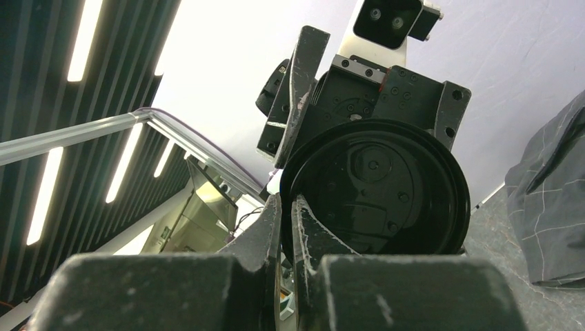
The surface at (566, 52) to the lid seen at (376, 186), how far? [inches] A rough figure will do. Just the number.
31
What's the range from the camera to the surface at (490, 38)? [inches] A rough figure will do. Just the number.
26
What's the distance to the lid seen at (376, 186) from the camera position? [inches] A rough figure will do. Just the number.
6
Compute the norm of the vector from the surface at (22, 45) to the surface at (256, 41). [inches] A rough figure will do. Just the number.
82
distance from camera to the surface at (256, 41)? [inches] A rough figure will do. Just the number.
32
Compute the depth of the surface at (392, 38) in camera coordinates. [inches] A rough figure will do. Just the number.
9
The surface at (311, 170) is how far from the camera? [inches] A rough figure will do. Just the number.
6
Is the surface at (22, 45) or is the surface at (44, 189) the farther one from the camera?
surface at (44, 189)
